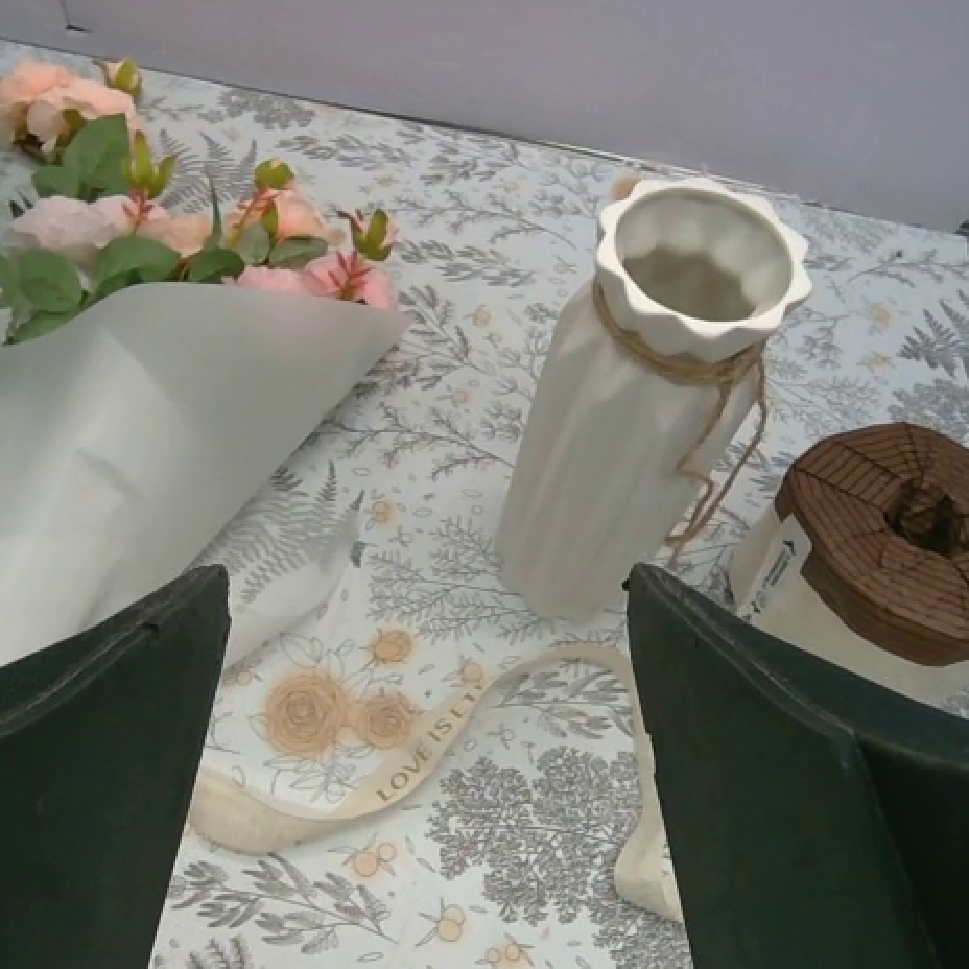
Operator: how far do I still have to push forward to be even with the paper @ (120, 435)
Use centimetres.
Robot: ~18.0cm
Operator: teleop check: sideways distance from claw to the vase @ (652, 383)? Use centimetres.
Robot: 7.4cm right
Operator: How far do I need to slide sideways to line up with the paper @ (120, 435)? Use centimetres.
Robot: 14.6cm left
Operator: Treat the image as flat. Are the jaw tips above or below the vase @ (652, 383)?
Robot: below
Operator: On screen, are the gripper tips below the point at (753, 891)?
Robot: no
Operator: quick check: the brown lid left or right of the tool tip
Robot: right
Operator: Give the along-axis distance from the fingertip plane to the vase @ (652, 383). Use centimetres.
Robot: ~11.8cm
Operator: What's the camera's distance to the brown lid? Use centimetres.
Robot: ~35.0cm
